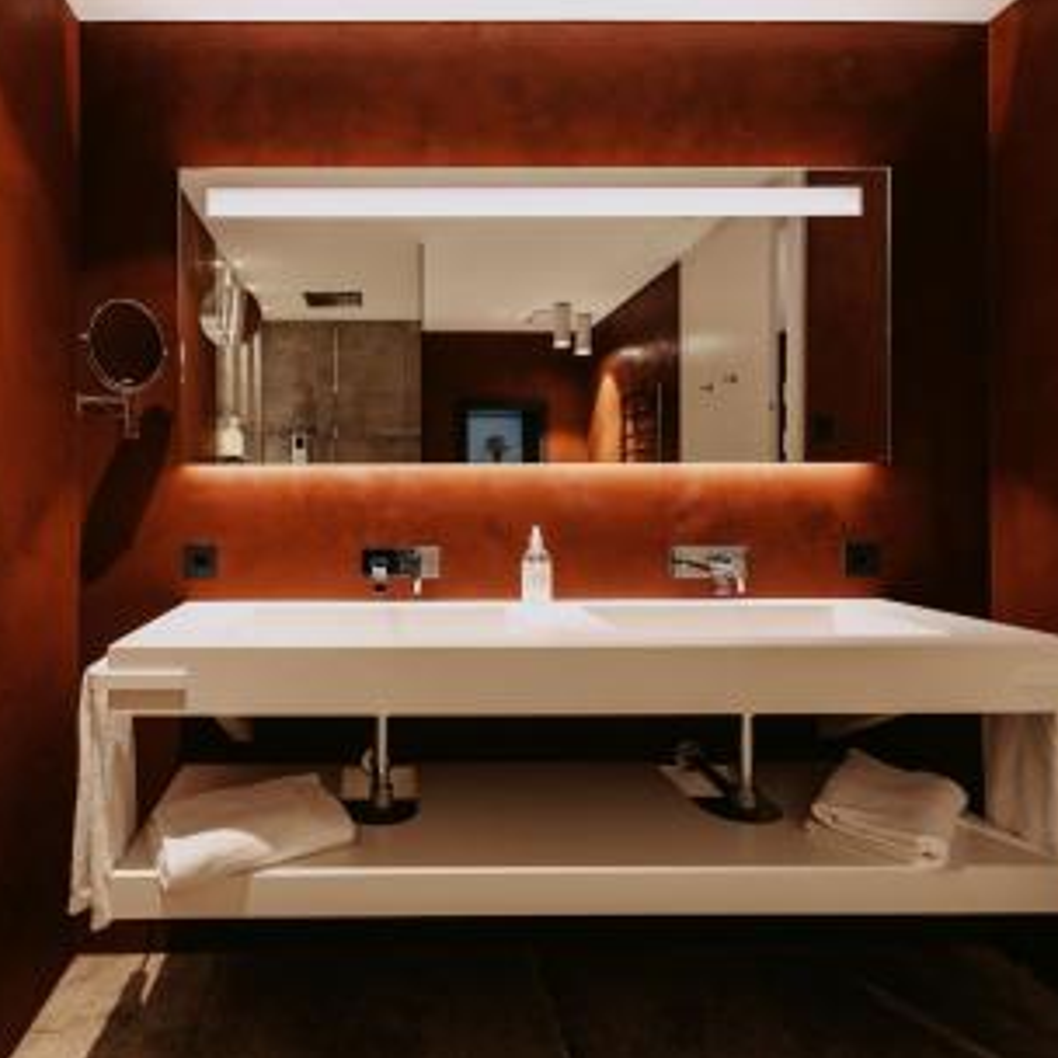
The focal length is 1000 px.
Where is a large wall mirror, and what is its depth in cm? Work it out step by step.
Location: (541, 314)
Endpoints: (186, 314), (889, 314)
Apparent span = 889 - 186 = 703 px
Real span: about 165.4 cm
Depth = focal length * real span / apparent span = 1000 * 165.4 / 703 = 235.3 cm
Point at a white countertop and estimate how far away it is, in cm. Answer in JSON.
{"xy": [596, 662], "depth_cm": 168.5}
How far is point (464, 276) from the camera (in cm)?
237.8
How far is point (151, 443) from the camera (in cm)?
235.8
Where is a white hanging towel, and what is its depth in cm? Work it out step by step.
Location: (102, 798)
Endpoints: (95, 927), (106, 680)
Apparent span = sqrt((106 - 95)^2 + (927 - 680)^2) = 247 px
Real span: about 42.6 cm
Depth = focal length * real span / apparent span = 1000 * 42.6 / 247 = 172.5 cm
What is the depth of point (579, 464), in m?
2.358
